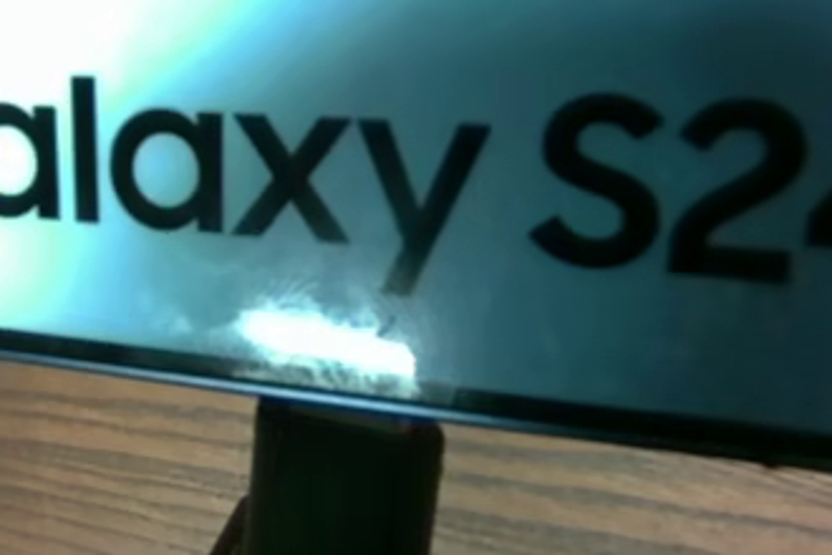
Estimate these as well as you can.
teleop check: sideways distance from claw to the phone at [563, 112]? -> right by 1.3 cm
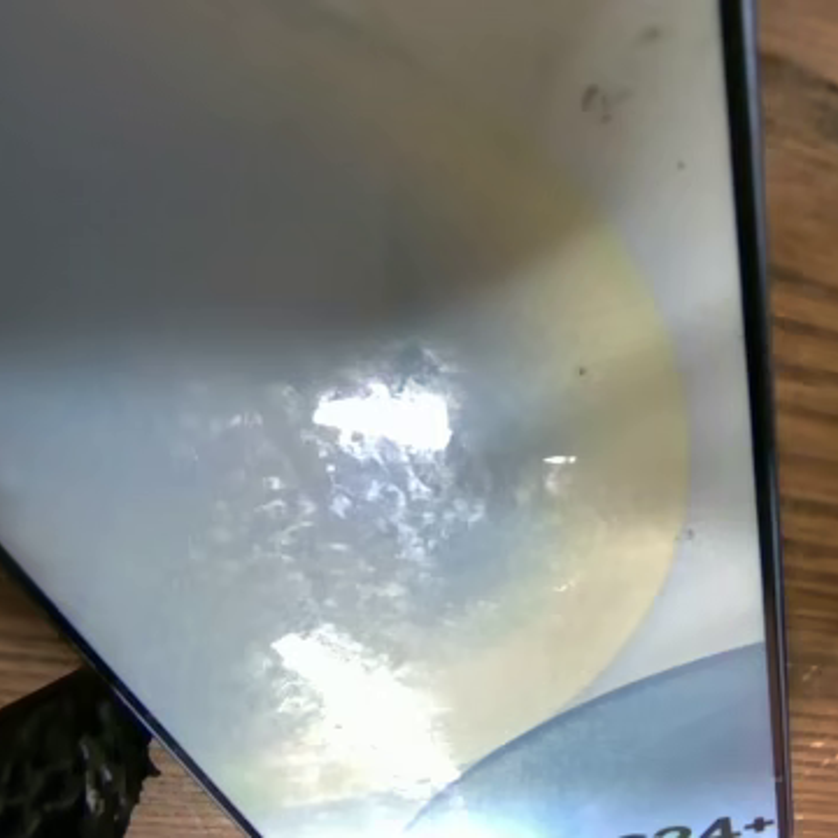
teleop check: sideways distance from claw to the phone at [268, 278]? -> left by 2.0 cm
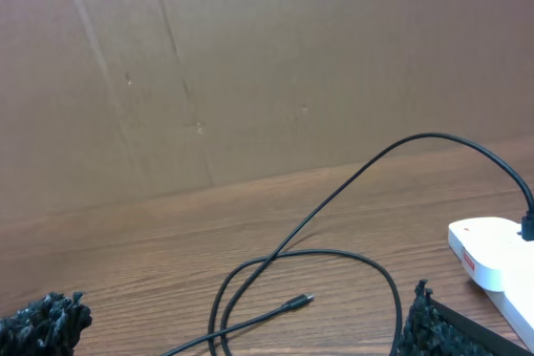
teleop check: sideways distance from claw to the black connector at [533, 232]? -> right by 22.2 cm
